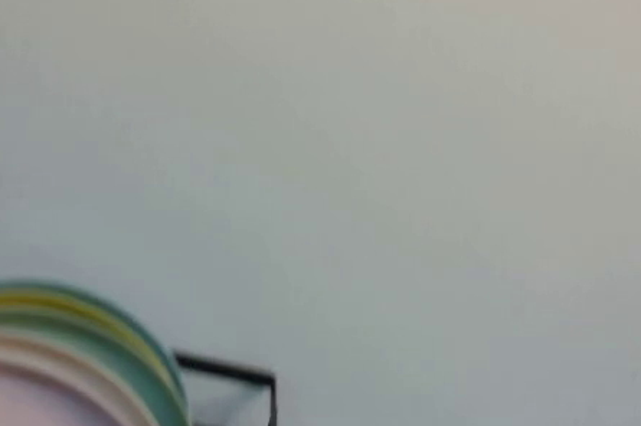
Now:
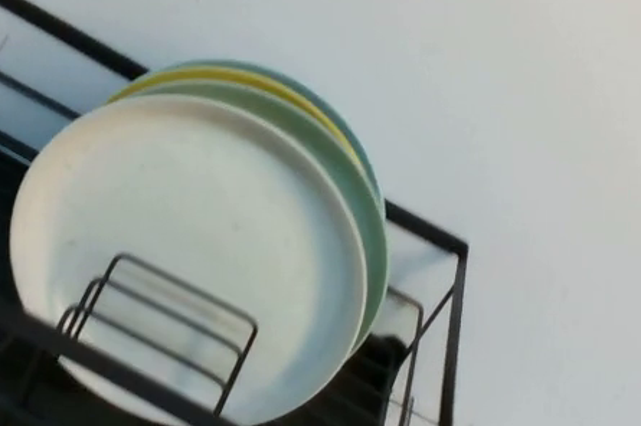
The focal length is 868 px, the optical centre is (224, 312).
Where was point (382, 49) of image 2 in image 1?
[142, 230]
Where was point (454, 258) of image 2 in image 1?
[267, 390]
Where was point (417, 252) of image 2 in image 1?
[233, 394]
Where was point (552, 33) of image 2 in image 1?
[279, 185]
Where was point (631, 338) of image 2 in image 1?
[439, 417]
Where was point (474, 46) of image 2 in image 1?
[219, 210]
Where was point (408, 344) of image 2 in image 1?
out of view
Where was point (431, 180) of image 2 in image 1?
[222, 328]
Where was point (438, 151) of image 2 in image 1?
[220, 303]
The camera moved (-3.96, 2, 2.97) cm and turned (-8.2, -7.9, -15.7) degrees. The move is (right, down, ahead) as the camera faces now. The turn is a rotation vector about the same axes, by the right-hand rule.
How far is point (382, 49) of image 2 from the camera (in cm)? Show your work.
Same point in image 1: (142, 230)
Lens distortion: small
Corrected for the turn = (142, 230) rotated by (8.2, 7.9, 15.7) degrees = (303, 100)
Shift in x = 303 - 382 = -79 px
Pixels from centre = 303 - 224 = 79 px
Depth = (focal length * move right - pixels from centre * move ahead) / shift = (868 * (-3.96) - 79 * 2.97) / (-79) = (-3437.28 - 234.63) / (-79) = -3671.91 / (-79) = 46.5 cm
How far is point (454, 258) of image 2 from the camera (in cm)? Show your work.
Same point in image 1: (267, 390)
Lens distortion: small
Corrected for the turn = (267, 390) rotated by (8.2, 7.9, 15.7) degrees = (381, 292)
Shift in x = 381 - 454 = -73 px
Pixels from centre = 381 - 224 = 157 px
Depth = (focal length * move right - pixels from centre * move ahead) / shift = (868 * (-3.96) - 157 * 2.97) / (-73) = (-3437.28 - 466.29) / (-73) = -3903.57 / (-73) = 53.5 cm
